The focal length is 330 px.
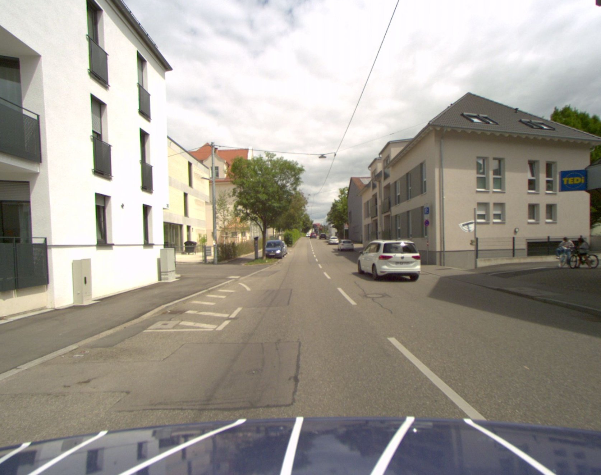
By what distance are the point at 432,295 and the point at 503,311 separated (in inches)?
97.0

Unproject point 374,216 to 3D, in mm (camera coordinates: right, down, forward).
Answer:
(8507, -2358, 37758)

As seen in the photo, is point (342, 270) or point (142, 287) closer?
point (142, 287)

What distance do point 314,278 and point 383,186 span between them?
21.5 metres

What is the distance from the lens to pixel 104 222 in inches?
415

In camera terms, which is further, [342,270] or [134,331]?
[342,270]

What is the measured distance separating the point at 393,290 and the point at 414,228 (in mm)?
13990

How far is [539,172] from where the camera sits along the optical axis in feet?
73.2

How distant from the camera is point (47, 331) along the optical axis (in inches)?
260

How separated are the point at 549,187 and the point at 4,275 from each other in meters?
28.8

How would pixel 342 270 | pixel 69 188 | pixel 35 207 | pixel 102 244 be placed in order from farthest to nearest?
pixel 342 270
pixel 102 244
pixel 69 188
pixel 35 207

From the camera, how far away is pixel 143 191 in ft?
43.3

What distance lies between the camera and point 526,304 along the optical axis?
862 cm

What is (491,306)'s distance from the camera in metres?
8.41

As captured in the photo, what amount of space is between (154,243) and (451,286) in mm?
11824

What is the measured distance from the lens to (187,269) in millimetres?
21159

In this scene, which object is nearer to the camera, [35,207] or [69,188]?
[35,207]

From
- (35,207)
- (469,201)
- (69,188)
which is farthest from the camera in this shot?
(469,201)

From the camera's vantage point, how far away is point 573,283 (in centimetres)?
1086

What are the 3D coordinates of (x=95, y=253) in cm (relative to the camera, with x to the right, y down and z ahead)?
(-615, 49, 978)

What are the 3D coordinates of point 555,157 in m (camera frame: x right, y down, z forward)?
(17.32, -5.37, 22.53)

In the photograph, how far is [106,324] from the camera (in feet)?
23.6

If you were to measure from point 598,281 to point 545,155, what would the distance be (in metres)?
15.0
